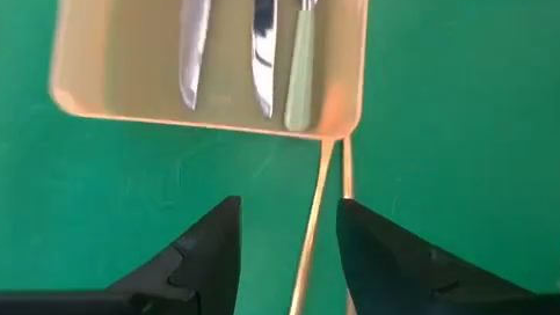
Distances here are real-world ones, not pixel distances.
1. Could you work out the distance between the spot at 255,126 and the spot at 53,288?
Measured point to point, the spot at 255,126 and the spot at 53,288 are 0.193m apart.
2. Could you work out the distance between the spot at 361,63 and the spot at 218,148?
Measured point to point, the spot at 361,63 and the spot at 218,148 are 0.135m apart.
3. Could you work out the distance between the spot at 331,145 and the spot at 513,138?
Measured point to point, the spot at 331,145 and the spot at 513,138 are 0.162m apart.
4. Let me know the depth of the spot at 331,145.
Looking through the camera, the spot at 331,145 is about 0.306m away.
5. How far is the spot at 35,228 from where the picture was taken?
The spot at 35,228 lies at roughly 0.265m from the camera.
6. The spot at 513,138 nearer to the lens than the spot at 53,288?
No.
7. Is it more than 0.2m from the camera to the spot at 218,148?
Yes.
